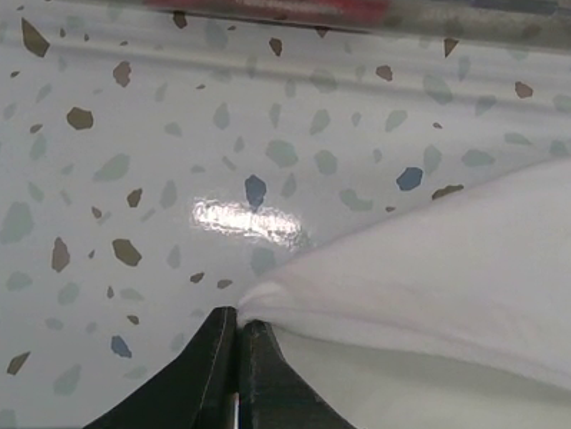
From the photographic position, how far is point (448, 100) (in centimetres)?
32.4

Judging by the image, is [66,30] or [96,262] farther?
[66,30]

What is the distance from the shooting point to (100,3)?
36.2 cm

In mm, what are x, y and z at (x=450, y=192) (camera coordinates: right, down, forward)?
(92, -12, 315)

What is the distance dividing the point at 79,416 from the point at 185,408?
27.3cm

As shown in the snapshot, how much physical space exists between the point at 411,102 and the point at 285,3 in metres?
0.09

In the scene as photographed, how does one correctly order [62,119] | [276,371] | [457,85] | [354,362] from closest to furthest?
[276,371], [354,362], [457,85], [62,119]

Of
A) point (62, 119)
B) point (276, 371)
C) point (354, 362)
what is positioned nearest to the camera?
point (276, 371)

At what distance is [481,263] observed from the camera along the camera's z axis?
11.10 inches

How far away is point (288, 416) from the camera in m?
0.08

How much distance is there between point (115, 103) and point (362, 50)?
0.511ft

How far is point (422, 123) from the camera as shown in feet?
1.06

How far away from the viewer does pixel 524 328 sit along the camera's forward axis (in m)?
0.28

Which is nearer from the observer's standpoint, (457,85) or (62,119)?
(457,85)

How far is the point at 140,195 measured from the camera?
33.6cm

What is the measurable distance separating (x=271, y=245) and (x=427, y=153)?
10.3 cm

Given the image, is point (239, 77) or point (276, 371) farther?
point (239, 77)

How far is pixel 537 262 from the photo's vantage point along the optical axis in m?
0.28

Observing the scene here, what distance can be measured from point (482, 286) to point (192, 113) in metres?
0.19

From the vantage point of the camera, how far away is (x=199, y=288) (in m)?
0.32

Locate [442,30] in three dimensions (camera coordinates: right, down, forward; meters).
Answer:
(0.090, -0.105, 0.322)

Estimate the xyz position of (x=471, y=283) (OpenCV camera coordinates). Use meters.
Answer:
(0.093, 0.035, 0.280)
